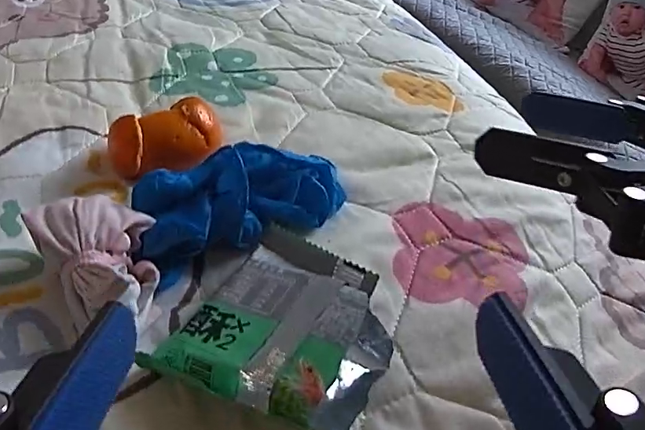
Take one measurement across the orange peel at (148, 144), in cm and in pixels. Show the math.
Physical size ≈ 6.5 cm
Endpoints: (106, 157), (220, 123)
Apparent size = sqrt((220 - 106)^2 + (157 - 123)^2) = 119 px
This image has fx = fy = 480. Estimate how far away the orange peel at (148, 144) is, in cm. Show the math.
Depth = focal length * physical size / apparent size = 480 * 6.5 / 119 = 26.2 cm
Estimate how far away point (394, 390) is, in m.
0.171
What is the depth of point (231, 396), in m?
0.139
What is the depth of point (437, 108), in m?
0.358
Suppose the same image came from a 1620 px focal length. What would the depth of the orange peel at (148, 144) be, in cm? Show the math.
Depth = focal length * physical size / apparent size = 1620 * 6.5 / 119 = 88.5 cm
